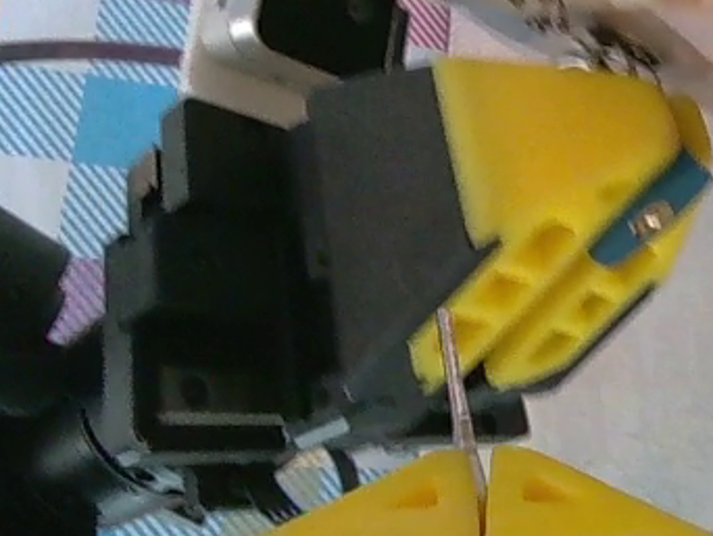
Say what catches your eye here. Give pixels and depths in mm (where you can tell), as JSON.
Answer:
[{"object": "small blue-bodied padlock", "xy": [661, 201], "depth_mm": 130}, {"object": "thin silvery metal key", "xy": [459, 403]}]

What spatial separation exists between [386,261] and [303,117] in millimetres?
79

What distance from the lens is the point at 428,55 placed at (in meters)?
0.873

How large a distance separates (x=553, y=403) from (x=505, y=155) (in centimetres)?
35.8

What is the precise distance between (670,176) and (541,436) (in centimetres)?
36.9

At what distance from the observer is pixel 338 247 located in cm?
14.9

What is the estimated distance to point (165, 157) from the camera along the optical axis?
16.4 cm

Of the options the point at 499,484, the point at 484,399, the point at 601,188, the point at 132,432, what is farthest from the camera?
the point at 484,399

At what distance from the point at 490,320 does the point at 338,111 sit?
1.92 inches

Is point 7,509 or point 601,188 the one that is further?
point 7,509

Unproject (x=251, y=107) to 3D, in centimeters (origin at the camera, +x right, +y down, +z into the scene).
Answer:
(-2.5, -3.9, 20.0)

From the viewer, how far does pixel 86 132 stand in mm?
805

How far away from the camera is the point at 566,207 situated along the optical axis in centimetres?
12.5

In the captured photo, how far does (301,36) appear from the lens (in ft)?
0.621

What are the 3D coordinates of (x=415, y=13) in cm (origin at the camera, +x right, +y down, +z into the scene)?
(6.5, -27.9, 87.6)

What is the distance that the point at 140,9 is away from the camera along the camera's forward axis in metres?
0.826

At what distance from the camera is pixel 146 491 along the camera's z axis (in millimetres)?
215

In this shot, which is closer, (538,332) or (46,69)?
(538,332)
